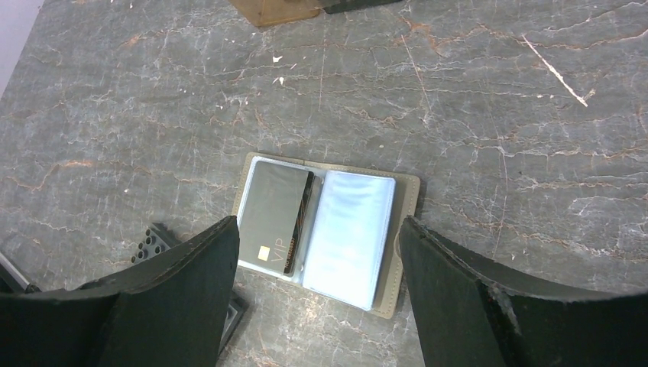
Q1. How far is the olive-taupe card holder at (408,183) from the end effector fingertips in cm?
A1. Around 12.4cm.

